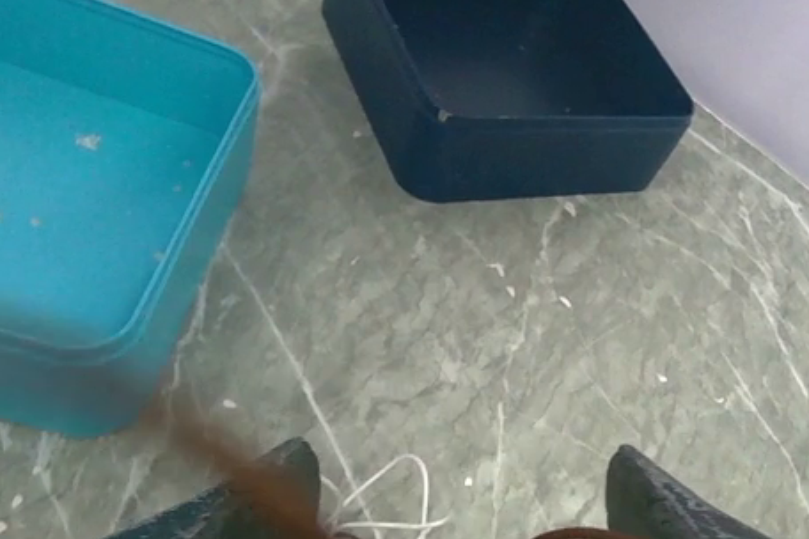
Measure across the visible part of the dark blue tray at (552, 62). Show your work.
Real size ≈ 20.3 cm
Opposite edges: (348, 70), (671, 70)
Size in the image = 671 − 348 = 323 px
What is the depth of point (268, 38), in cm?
45.9
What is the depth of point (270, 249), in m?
0.375
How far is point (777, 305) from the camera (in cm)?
48.6
